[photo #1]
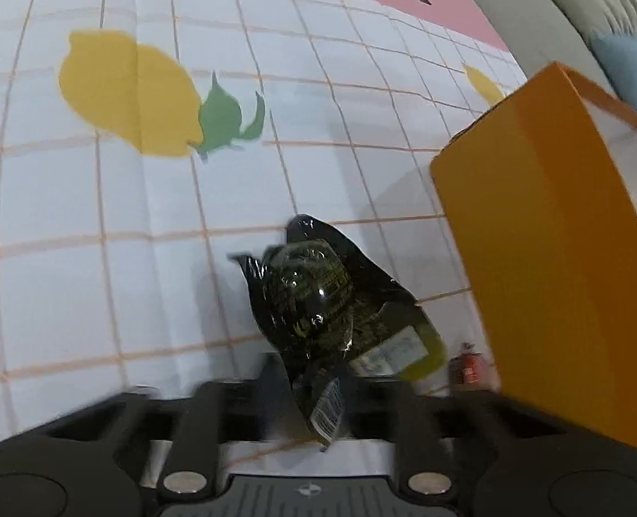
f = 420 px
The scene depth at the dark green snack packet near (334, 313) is 0.139 m.
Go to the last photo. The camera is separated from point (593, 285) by 0.183 m.
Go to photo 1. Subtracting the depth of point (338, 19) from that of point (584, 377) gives -0.101 m.
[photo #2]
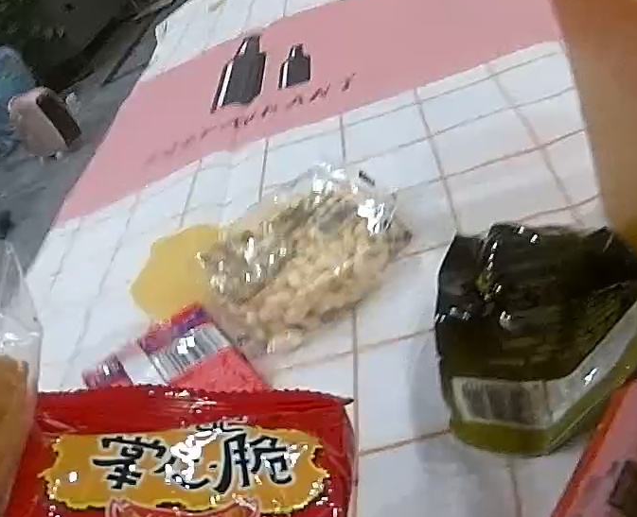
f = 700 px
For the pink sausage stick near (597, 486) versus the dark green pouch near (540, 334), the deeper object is the dark green pouch.
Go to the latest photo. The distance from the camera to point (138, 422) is 0.121 m.
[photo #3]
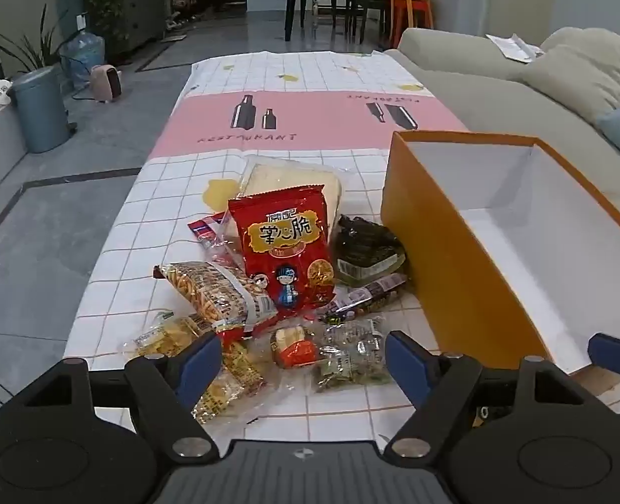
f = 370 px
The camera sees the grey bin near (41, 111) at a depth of 1.374 m.
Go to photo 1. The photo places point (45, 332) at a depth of 0.134 m.
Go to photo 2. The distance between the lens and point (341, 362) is 0.239 m.
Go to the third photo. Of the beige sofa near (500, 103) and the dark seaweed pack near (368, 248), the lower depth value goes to the dark seaweed pack.
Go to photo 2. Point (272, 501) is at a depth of 0.113 m.
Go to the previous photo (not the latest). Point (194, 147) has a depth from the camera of 0.467 m.
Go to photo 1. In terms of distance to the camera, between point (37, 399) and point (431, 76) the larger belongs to point (431, 76).
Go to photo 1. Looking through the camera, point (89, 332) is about 0.142 m away.
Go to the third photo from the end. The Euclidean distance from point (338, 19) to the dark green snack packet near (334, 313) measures 0.258 m.
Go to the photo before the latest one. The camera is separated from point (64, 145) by 2.148 m.
